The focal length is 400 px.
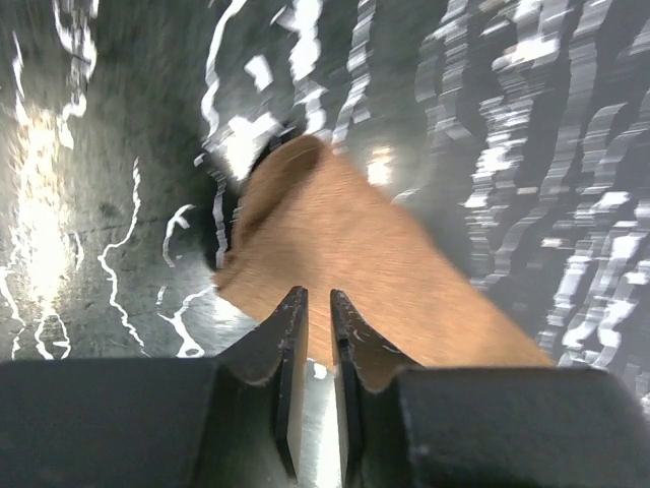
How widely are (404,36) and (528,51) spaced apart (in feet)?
0.246

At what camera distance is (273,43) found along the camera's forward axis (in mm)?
155

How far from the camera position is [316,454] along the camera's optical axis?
0.804 ft

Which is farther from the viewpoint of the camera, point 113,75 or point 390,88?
point 390,88

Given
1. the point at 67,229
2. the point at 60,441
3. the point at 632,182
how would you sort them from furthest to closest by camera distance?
the point at 632,182
the point at 67,229
the point at 60,441

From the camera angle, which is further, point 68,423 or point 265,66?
point 265,66

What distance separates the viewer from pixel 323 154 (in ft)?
0.537

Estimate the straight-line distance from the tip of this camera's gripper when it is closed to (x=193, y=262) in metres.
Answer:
0.062

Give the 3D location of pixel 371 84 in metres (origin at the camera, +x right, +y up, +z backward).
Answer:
(0.020, 0.073, -0.176)

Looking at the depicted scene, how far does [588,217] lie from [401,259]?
0.554 ft

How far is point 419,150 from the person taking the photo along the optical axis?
197 millimetres

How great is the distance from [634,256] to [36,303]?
0.383 m

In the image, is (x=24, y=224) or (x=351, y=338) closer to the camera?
(x=351, y=338)

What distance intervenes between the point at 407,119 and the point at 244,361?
0.488ft

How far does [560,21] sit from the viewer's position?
20.2 centimetres

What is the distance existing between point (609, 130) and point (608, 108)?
0.57 inches

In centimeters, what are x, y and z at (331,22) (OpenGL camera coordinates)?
(0.2, 9.2, -16.0)

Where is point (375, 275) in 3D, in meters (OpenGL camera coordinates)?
(0.021, -0.012, -0.172)

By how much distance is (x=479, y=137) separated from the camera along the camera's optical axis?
20.8 centimetres

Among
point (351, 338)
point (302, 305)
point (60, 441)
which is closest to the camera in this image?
point (60, 441)

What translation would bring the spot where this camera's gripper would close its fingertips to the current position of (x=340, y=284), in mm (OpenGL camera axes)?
(8, 4, -13)

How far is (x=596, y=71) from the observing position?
223mm

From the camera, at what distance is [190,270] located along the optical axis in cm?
17.4

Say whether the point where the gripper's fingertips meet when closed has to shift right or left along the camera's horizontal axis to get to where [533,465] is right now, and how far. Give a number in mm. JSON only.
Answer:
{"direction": "right", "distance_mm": 17}

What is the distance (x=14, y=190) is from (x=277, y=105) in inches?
4.00

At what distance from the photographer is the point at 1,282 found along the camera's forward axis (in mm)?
148

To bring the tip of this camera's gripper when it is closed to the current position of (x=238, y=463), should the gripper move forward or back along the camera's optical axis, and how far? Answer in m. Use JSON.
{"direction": "back", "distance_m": 0.099}
